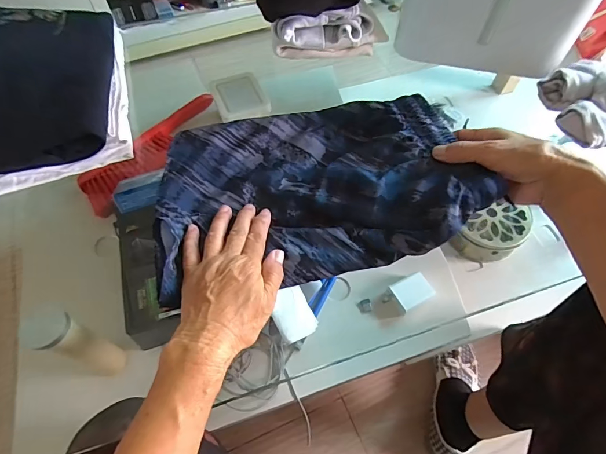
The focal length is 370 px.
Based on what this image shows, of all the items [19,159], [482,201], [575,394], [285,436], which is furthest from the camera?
[285,436]

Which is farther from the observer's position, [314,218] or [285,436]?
[285,436]

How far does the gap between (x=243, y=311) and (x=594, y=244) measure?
1.045ft

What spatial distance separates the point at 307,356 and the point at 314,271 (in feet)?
0.651

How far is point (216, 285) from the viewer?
1.153 ft

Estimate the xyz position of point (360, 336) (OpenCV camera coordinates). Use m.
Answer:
(0.084, 0.161, 0.543)

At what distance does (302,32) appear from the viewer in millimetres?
550

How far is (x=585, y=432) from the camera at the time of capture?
1.215 feet

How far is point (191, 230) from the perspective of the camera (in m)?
0.405

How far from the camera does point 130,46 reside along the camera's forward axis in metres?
1.209

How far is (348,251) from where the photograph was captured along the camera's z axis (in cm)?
38.8

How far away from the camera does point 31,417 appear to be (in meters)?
0.486

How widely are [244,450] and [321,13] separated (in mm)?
730

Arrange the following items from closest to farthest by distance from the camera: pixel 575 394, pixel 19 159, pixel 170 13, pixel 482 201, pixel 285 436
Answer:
pixel 482 201 → pixel 575 394 → pixel 19 159 → pixel 285 436 → pixel 170 13

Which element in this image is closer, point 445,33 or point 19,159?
point 19,159

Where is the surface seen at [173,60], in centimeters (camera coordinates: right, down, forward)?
(-45.5, -58.6, 130.3)

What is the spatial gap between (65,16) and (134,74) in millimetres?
719

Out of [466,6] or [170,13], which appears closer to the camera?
[466,6]

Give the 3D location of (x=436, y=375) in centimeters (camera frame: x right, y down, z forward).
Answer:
(26.4, 29.4, 73.2)

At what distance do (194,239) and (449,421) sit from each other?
566 mm

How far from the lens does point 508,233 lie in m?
0.645

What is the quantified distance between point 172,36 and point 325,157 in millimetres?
1096

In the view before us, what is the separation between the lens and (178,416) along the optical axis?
27.9 cm
